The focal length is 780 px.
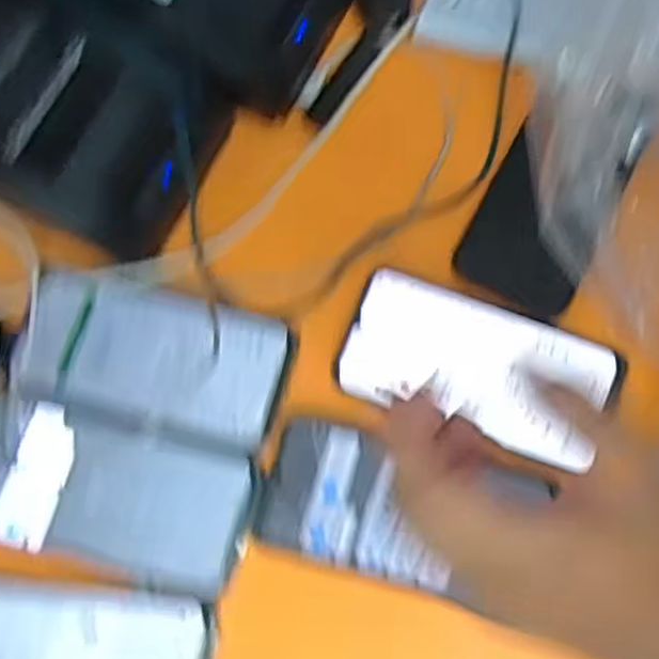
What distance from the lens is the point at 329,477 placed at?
18.69 inches

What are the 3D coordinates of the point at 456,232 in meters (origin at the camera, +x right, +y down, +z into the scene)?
(0.083, -0.064, 0.499)

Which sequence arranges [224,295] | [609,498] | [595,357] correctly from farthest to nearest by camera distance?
[224,295] > [595,357] > [609,498]

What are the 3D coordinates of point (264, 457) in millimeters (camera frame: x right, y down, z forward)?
(-37, 75, 485)

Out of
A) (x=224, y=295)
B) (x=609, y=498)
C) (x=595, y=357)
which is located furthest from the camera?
(x=224, y=295)

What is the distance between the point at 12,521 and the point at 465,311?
0.293 metres

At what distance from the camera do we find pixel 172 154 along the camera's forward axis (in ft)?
1.651

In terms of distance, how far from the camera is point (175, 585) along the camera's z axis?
18.63 inches

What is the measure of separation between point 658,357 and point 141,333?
1.047 ft

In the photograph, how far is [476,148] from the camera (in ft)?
1.668

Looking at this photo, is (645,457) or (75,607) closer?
(645,457)

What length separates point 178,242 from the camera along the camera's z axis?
0.514 m

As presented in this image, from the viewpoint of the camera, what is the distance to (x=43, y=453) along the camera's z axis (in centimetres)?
49.8

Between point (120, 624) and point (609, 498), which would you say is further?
point (120, 624)

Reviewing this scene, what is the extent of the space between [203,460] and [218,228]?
0.147 m

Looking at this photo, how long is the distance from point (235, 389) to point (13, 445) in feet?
0.440

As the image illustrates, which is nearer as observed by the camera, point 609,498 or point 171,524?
point 609,498

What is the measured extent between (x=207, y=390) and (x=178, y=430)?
2.9 cm

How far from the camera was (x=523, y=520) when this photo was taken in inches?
10.49

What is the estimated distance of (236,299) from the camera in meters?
0.513

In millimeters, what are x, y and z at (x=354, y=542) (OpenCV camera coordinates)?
(16, 120, 462)

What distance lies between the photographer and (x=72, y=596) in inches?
18.94

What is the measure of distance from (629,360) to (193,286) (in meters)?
0.279
